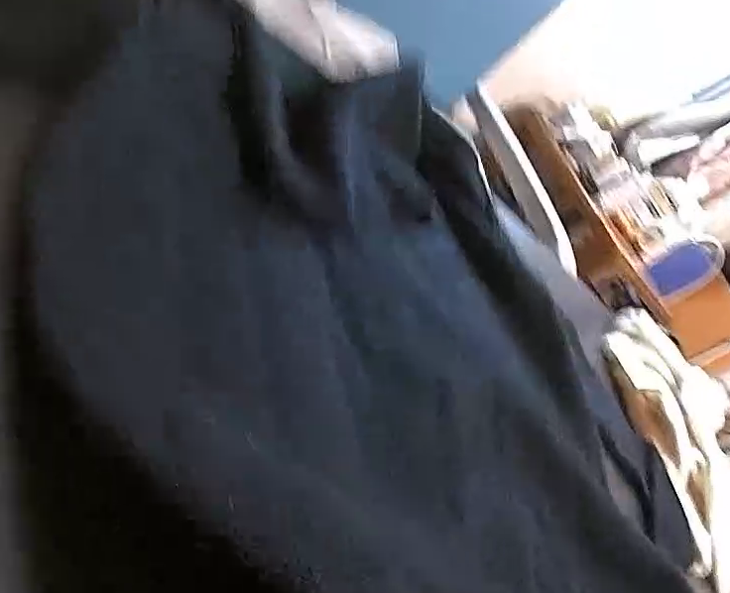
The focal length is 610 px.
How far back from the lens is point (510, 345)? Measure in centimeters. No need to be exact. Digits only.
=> 43
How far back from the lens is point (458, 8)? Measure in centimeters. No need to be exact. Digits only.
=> 106
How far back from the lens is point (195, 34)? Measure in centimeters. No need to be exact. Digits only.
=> 32
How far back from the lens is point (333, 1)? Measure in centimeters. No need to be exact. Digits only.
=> 94
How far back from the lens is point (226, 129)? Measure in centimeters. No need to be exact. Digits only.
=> 30
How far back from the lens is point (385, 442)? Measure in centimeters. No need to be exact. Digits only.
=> 25
